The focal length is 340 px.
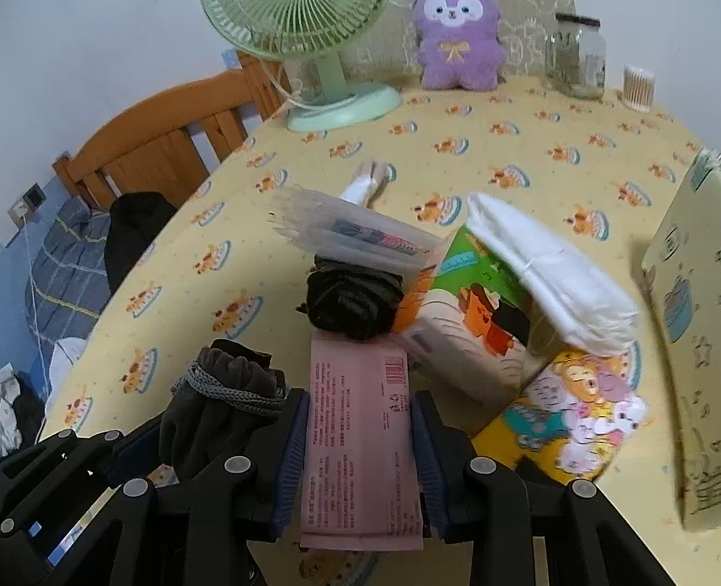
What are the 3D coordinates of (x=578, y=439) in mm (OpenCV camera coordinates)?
(84, 55, 104)

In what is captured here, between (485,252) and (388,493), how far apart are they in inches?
4.29

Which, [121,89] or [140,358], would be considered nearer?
[140,358]

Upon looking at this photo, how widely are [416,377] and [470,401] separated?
0.096ft

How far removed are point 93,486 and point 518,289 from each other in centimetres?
19.7

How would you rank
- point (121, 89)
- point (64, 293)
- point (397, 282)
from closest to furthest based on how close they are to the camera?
point (397, 282)
point (121, 89)
point (64, 293)

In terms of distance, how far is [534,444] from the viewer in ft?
0.35

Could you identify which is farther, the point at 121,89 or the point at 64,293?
the point at 64,293

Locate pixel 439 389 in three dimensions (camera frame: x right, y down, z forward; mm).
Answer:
(38, 46, 157)

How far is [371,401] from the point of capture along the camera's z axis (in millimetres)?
118

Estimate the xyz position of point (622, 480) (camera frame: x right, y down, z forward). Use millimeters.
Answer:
(117, 81, 102)

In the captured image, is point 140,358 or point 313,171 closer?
point 140,358

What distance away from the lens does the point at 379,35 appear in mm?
493

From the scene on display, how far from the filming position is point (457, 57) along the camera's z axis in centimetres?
40.5

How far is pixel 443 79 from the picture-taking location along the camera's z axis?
0.44m

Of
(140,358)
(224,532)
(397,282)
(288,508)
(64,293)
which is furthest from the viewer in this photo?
(64,293)

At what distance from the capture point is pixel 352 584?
0.10m

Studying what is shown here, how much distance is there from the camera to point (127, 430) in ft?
0.57

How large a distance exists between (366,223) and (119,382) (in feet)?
0.72

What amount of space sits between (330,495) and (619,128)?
1.601ft

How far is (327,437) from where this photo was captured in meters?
0.11

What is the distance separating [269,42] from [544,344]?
0.39 m

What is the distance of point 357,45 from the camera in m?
0.52
